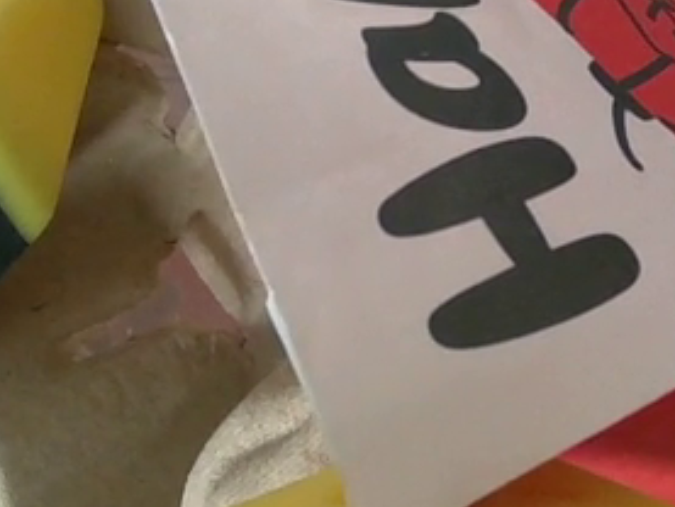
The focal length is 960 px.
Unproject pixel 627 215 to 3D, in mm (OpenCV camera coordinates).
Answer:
(27, -3, 87)

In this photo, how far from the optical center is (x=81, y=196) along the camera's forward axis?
15.9 cm

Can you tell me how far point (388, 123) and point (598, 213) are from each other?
2.1cm

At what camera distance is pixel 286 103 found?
0.080 meters

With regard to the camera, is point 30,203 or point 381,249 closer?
point 381,249

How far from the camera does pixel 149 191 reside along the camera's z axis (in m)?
0.161

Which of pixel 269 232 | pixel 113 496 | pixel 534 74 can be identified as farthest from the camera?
pixel 113 496

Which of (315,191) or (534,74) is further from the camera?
(534,74)

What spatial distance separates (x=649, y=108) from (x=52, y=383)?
0.339 ft

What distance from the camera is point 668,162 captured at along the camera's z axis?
0.313 ft

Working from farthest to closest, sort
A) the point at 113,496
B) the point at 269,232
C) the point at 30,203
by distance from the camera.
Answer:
1. the point at 113,496
2. the point at 30,203
3. the point at 269,232

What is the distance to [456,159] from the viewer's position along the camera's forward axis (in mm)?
83

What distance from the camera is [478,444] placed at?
0.067m

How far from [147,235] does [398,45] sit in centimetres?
8.4

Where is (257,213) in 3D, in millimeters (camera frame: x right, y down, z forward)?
(-6, -3, 73)

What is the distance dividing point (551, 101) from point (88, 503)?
103mm

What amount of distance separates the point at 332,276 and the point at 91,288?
98mm

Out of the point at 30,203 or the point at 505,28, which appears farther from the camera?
the point at 30,203

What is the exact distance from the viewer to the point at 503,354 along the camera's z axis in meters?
0.072

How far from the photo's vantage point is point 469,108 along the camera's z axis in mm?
88

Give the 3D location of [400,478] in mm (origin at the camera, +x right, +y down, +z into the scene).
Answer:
(4, 14, 64)

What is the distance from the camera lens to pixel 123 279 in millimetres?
164

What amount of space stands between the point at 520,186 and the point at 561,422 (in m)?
0.023
